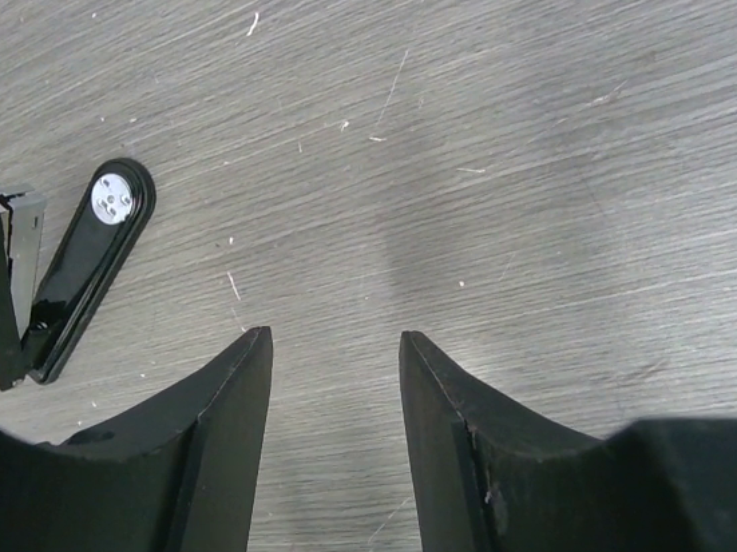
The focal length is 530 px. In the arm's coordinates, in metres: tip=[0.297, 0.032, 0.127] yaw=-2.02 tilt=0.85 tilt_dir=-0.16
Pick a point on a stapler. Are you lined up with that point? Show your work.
Stapler: pixel (20, 332)
Where the gripper would land if lowered vertically: (412, 299)
Error right in the picture: about -0.215 m
Error up in the picture: about -0.021 m
Picture right, in the arm's axes = (cos(yaw), sin(yaw)) = (cos(-2.02), sin(-2.02)) = (-0.434, -0.901)
Picture up, in the arm's axes = (-sin(yaw), cos(yaw)) = (0.901, -0.434)
Move = error right * picture right + error up * picture up = -0.215 * (-0.434, -0.901) + (-0.021) * (0.901, -0.434) = (0.074, 0.203) m
New position = tip + move = (0.297, 0.032) + (0.074, 0.203) = (0.371, 0.235) m
Distance to move = sqrt(0.074^2 + 0.203^2) = 0.216 m
Lined up (within 0.02 m)? 0.216 >= 0.02, so no
